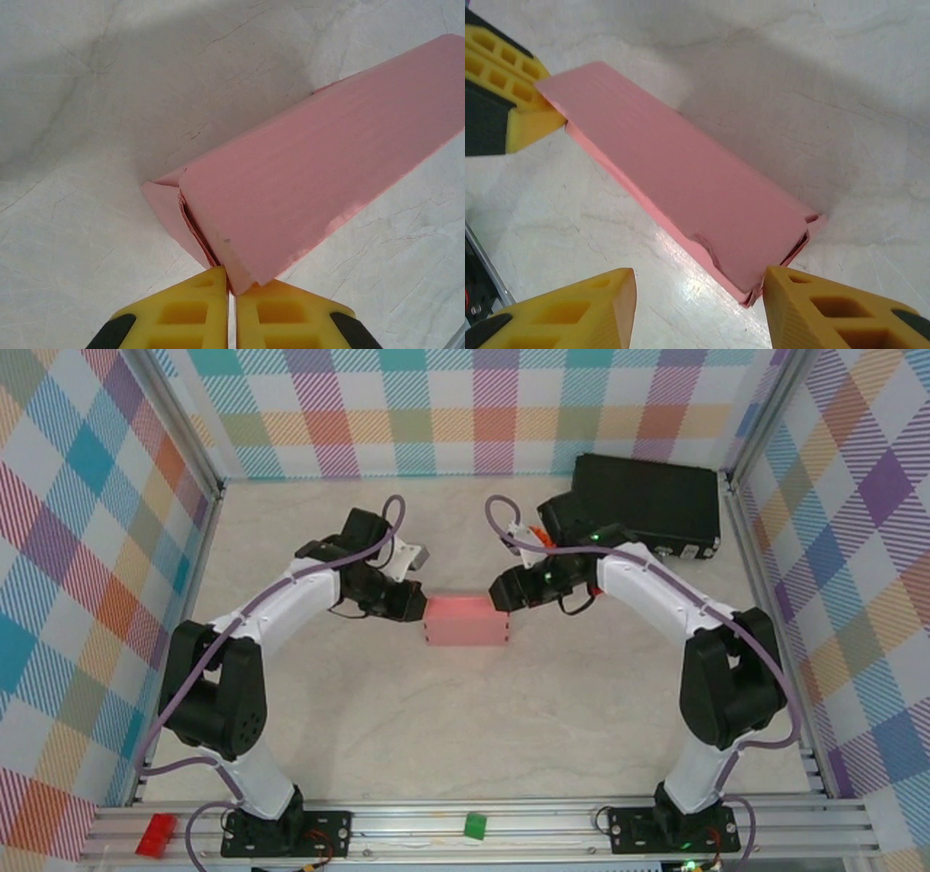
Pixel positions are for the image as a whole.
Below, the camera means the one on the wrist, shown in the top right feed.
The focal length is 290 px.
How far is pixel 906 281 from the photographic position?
6.86 inches

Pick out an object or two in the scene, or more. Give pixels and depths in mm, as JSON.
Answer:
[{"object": "paper box", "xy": [683, 182], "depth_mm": 129}]

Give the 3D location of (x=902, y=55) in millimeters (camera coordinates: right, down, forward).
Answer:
(133, -77, 181)

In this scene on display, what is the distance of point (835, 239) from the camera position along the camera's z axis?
0.637ft

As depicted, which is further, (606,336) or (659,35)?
(659,35)

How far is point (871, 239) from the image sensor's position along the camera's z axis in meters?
0.184

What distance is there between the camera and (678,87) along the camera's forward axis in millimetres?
261

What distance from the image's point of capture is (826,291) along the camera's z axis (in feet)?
0.233

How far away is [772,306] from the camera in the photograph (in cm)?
8.2

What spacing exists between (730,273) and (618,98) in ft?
0.360

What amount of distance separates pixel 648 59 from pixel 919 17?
21.2cm

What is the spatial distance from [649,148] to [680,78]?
0.143 metres

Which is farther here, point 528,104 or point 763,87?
point 763,87

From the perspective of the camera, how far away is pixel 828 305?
71 mm

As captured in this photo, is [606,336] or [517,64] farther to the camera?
[517,64]

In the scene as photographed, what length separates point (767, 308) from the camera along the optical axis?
88 mm

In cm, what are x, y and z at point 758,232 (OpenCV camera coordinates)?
(2.5, 2.2, 11.2)
